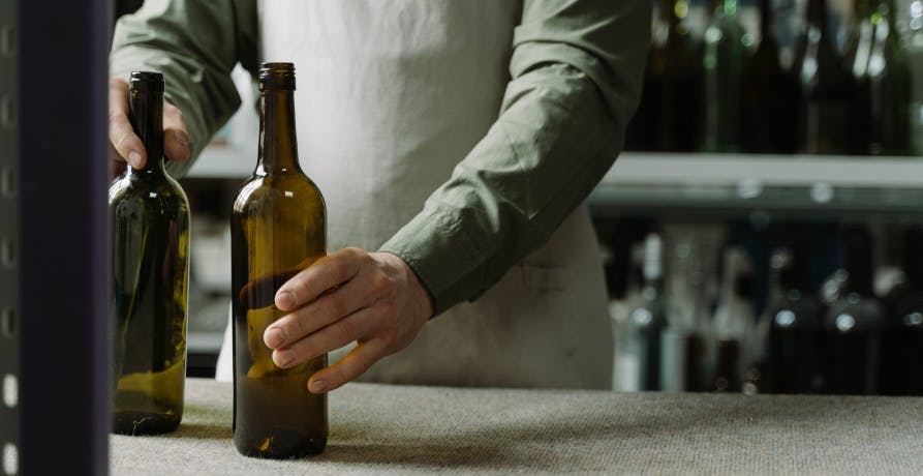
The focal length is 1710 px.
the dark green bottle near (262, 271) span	0.3 meters
